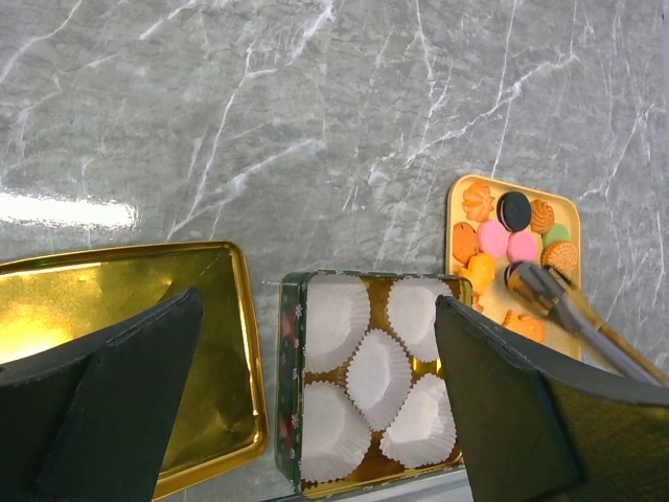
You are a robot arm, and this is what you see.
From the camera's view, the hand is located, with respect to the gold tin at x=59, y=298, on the right.
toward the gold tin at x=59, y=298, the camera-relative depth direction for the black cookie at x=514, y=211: closer
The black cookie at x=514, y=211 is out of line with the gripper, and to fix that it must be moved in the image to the left.
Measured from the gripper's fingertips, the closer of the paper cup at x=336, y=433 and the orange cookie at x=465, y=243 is the paper cup.
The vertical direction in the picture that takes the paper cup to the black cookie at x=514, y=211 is up.
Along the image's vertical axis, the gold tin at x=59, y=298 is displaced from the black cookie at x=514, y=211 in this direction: down.
